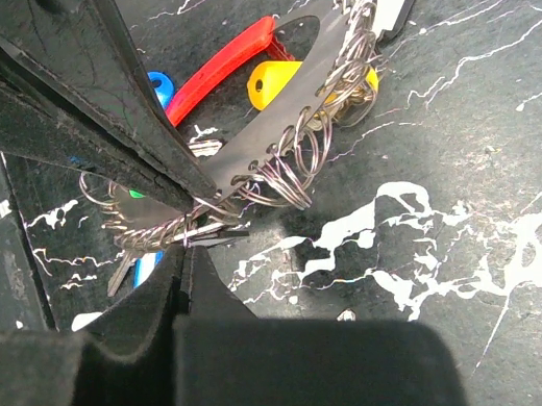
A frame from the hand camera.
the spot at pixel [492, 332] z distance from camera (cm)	19.1
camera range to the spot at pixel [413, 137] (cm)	19.6
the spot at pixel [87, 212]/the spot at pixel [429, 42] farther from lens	spot at pixel [87, 212]
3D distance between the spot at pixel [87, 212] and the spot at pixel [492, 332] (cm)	20.4
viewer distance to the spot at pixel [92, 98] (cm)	9.4
